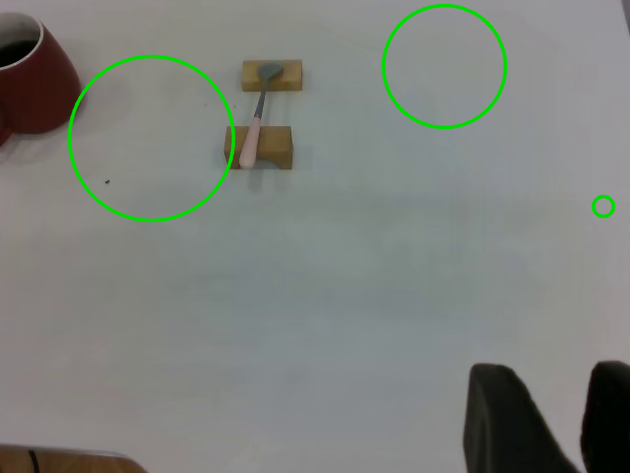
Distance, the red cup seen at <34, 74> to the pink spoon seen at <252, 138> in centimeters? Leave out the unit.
20.8
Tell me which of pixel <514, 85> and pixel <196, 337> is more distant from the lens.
pixel <514, 85>
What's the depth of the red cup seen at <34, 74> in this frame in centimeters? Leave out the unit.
55.0
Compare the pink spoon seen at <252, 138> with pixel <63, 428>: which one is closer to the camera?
pixel <63, 428>
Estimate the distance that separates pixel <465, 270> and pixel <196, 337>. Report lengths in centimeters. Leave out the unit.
23.2
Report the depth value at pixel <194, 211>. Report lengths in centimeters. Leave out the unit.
54.8
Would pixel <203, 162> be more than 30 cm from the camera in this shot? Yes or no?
Yes.
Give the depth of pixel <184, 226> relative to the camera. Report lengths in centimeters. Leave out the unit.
54.1
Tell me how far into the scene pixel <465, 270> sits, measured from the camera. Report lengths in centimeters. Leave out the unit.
51.1
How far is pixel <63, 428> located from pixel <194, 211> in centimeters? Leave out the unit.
20.9
